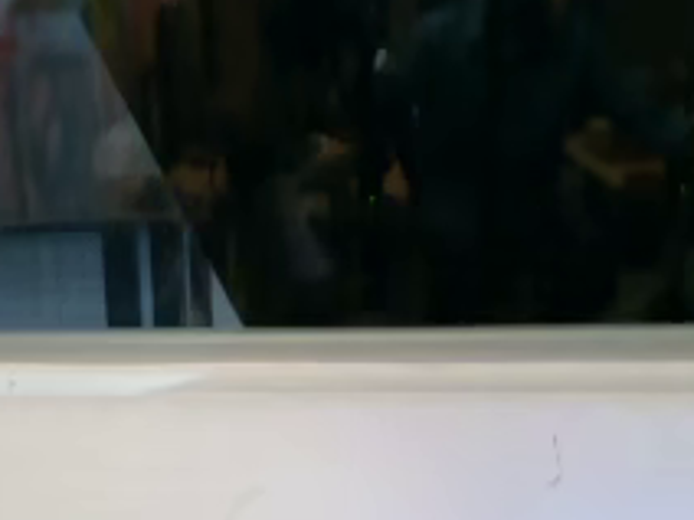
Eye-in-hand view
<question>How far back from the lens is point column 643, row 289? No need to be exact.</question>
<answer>approx. 71cm</answer>
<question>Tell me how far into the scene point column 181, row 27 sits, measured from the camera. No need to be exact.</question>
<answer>approx. 66cm</answer>
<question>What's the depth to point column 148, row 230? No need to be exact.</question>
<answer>approx. 69cm</answer>
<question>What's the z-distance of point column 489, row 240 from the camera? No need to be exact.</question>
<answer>approx. 70cm</answer>
